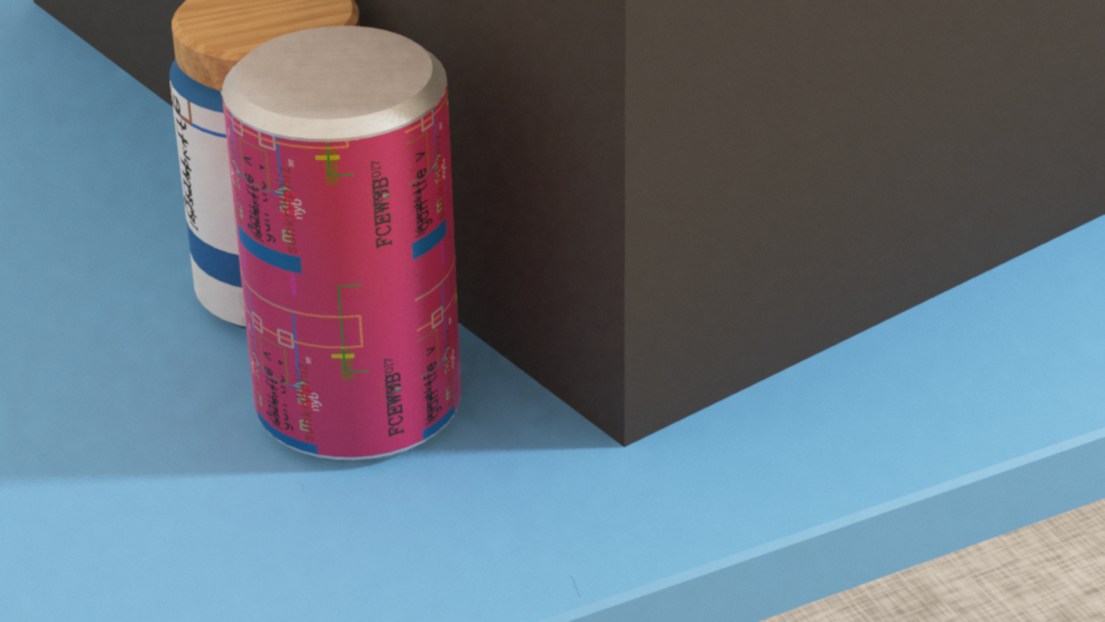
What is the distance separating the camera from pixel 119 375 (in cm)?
78.2

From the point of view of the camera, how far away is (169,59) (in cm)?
91.9

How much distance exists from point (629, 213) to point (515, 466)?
0.09 m

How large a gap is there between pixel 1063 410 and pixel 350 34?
25.5cm

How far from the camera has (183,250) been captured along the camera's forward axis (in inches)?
33.26

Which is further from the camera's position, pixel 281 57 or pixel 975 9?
pixel 975 9

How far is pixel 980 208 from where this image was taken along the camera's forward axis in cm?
80.7

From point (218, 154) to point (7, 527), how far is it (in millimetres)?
135

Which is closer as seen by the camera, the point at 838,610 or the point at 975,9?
the point at 975,9

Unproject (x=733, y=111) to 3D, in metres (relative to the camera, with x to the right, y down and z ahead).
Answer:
(0.054, -0.059, 0.707)

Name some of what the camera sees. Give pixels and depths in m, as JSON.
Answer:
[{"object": "can", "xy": [345, 239], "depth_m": 0.691}]

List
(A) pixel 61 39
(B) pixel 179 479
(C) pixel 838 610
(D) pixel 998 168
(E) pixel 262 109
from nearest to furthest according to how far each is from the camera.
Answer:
1. (E) pixel 262 109
2. (B) pixel 179 479
3. (D) pixel 998 168
4. (A) pixel 61 39
5. (C) pixel 838 610

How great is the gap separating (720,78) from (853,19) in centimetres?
5.3

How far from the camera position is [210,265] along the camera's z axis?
31.04 inches

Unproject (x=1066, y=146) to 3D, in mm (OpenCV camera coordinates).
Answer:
(178, -57, 822)

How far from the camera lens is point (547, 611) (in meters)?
0.68

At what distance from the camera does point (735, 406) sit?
0.76 meters

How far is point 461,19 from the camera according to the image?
0.73 meters
